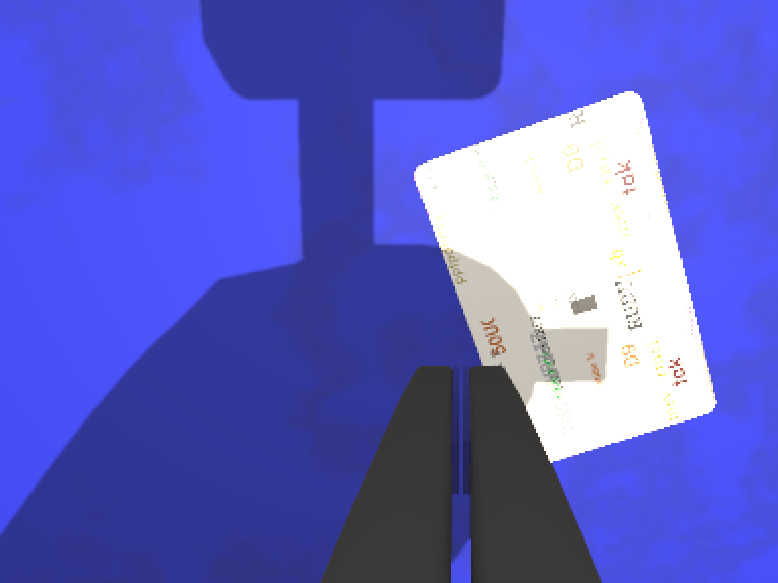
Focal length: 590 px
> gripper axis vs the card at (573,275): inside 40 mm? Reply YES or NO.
YES
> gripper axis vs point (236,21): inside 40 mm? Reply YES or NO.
NO
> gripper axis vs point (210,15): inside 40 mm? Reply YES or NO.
NO
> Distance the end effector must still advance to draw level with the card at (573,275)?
4.0 cm
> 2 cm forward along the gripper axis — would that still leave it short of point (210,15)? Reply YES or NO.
YES
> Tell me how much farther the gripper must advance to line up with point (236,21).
4.9 cm
